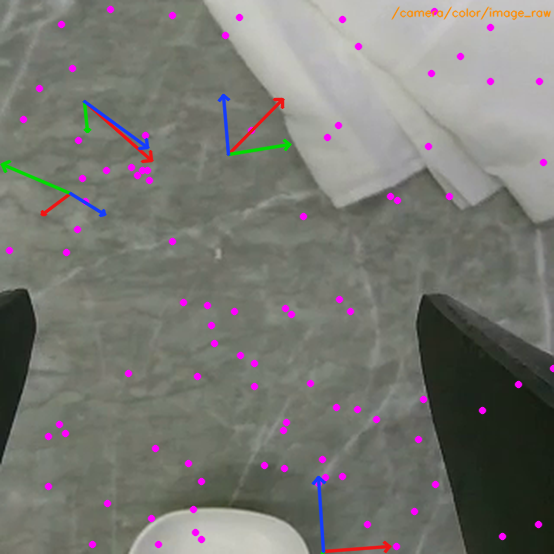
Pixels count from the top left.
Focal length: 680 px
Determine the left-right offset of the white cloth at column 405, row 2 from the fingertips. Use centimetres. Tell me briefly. Around 10.6 cm to the right.
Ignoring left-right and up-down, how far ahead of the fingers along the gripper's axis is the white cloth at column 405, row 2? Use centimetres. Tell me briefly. The white cloth at column 405, row 2 is 30.9 cm ahead.
